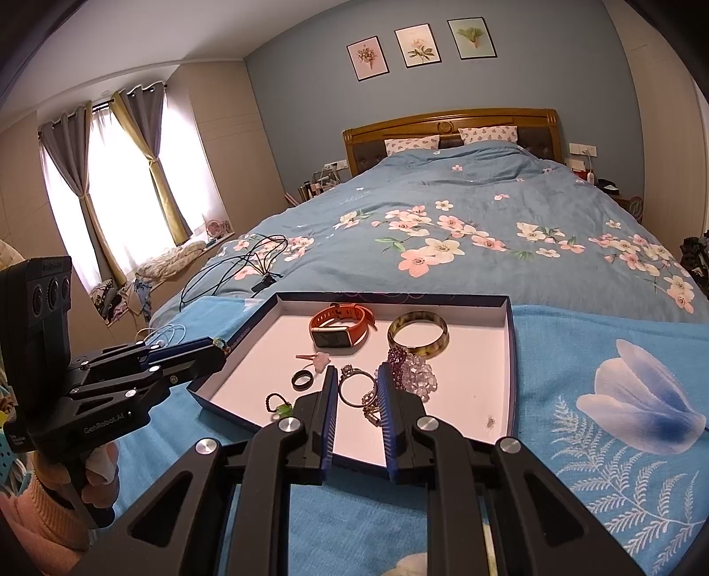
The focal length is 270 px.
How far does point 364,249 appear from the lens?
23.36 inches

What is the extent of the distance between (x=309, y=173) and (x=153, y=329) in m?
2.261

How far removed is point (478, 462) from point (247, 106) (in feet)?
10.501

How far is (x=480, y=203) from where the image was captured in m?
0.835

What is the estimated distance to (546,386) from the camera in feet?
0.588

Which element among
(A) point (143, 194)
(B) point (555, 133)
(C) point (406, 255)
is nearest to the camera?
(C) point (406, 255)

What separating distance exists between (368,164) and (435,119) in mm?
712

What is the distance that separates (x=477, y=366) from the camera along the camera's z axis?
8.75 inches

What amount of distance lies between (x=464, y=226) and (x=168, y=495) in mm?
780

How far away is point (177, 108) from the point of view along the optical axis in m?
1.650

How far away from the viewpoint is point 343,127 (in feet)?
6.850

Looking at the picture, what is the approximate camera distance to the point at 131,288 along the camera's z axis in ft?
5.159

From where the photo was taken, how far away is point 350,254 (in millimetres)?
592

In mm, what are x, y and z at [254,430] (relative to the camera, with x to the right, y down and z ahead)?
(-88, 108, 208)

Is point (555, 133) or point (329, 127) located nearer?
point (555, 133)

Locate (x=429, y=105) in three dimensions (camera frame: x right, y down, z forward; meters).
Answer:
(0.580, -1.595, 1.669)

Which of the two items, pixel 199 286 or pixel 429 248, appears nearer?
pixel 429 248

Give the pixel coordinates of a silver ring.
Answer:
[356, 388]
